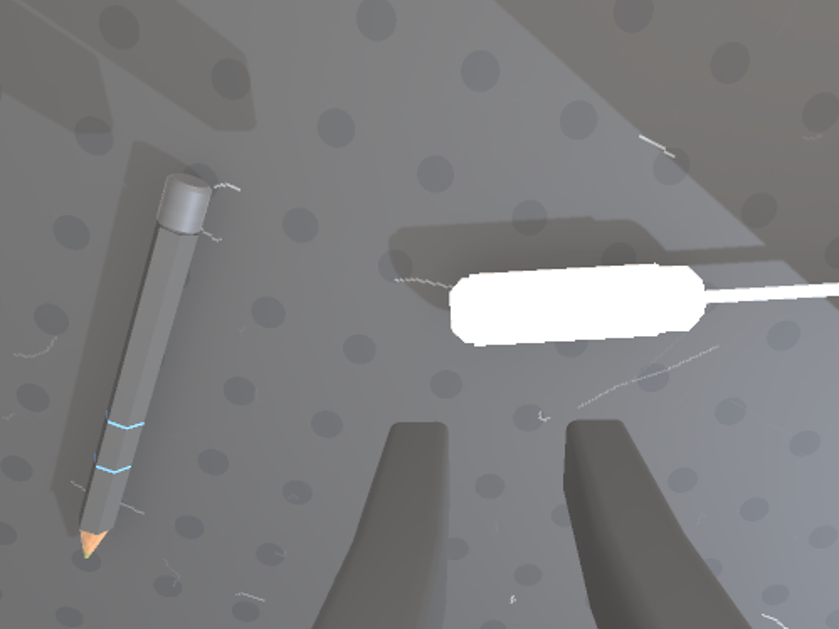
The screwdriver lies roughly 5.4 cm from the fingertips.
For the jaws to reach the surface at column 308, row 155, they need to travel 4.3 cm left, 4.0 cm up and 6.2 cm forward.
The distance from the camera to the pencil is 15.6 cm.
